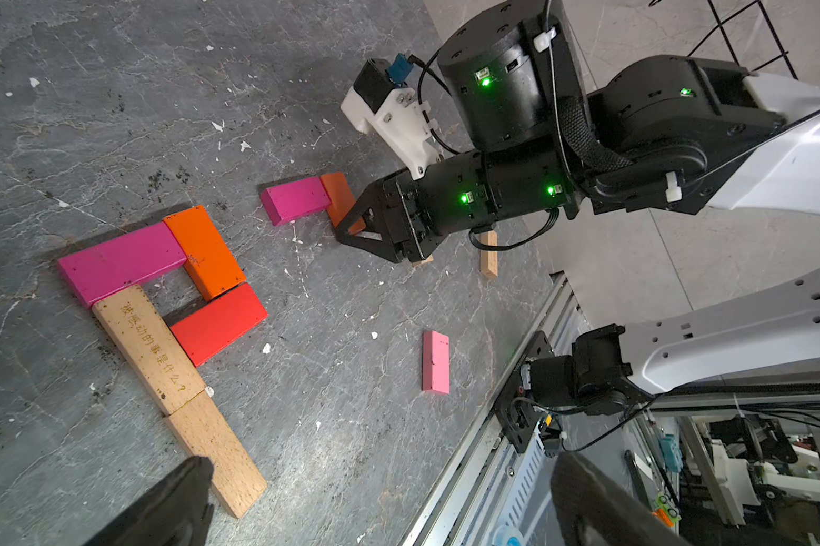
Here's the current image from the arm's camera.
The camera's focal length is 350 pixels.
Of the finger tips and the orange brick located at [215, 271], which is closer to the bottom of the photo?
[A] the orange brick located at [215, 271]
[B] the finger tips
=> [B] the finger tips
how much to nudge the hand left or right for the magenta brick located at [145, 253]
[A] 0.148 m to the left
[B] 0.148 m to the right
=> [A] 0.148 m to the left
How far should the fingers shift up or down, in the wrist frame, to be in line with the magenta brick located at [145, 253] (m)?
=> 0.003 m up
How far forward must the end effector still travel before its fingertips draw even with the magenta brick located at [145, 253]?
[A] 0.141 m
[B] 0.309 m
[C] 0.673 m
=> [A] 0.141 m
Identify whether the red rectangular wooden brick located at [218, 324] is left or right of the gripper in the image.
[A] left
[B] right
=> [A] left
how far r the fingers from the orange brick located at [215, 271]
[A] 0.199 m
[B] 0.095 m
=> [A] 0.199 m
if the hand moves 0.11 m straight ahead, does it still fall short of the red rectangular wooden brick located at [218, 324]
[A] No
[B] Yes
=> [B] Yes
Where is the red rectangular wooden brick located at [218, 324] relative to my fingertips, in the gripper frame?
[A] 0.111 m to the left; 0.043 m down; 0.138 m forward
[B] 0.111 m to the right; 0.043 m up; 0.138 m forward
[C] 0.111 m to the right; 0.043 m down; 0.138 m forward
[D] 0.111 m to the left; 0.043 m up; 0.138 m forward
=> [A] 0.111 m to the left; 0.043 m down; 0.138 m forward
